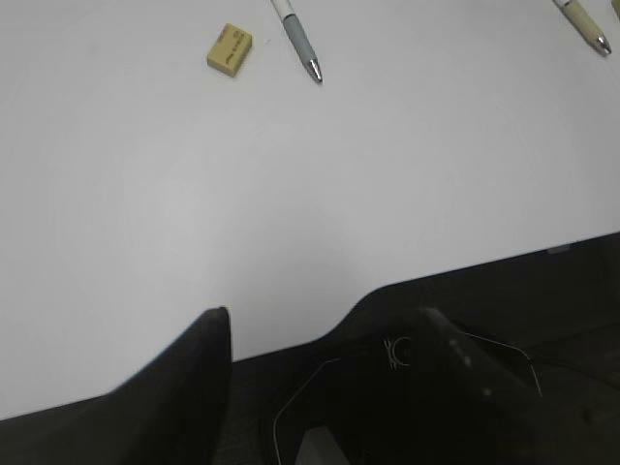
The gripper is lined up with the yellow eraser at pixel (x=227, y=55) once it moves 6.3 cm left and 5.9 cm up.
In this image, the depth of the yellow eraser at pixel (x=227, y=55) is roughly 34.1 cm.
